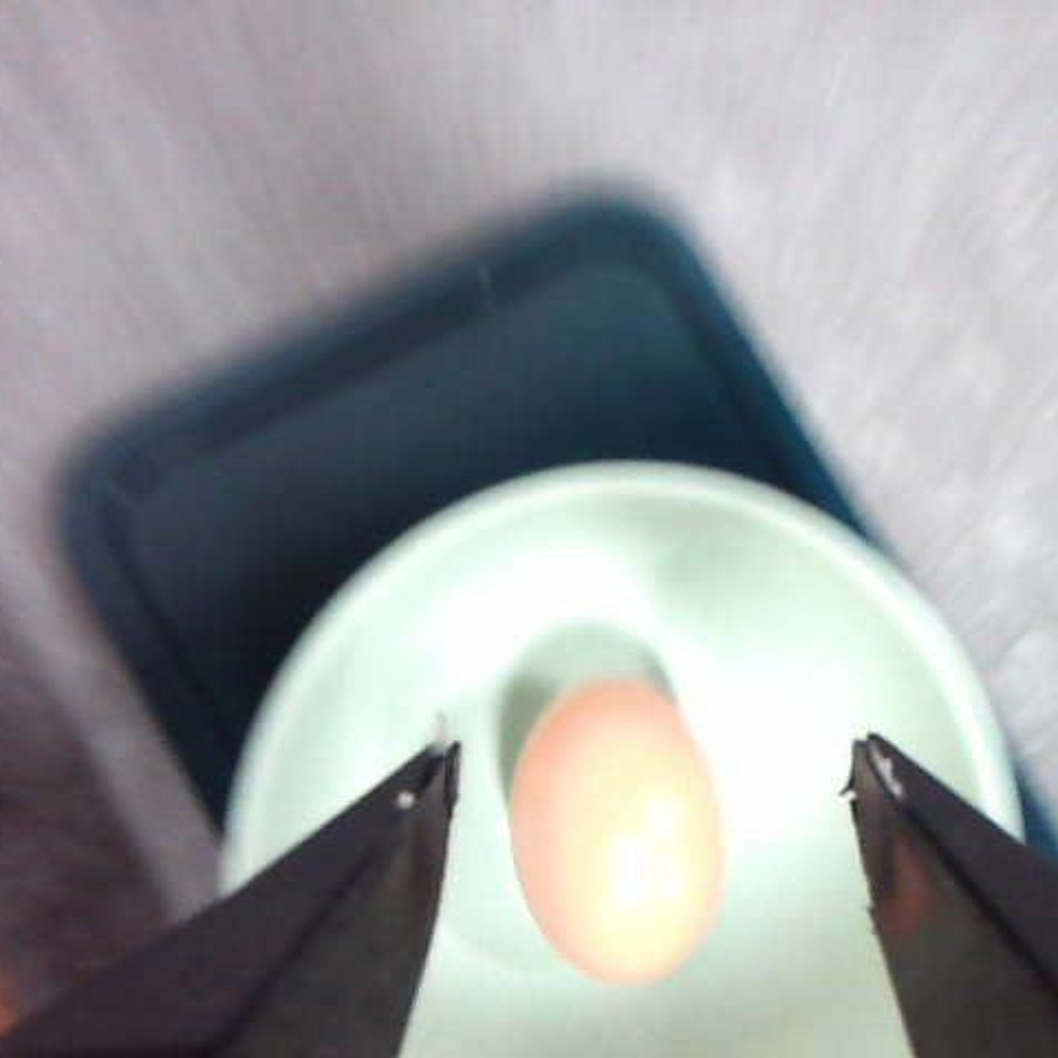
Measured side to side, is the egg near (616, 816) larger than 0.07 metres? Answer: no
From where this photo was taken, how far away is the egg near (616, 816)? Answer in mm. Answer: The depth is 202 millimetres.
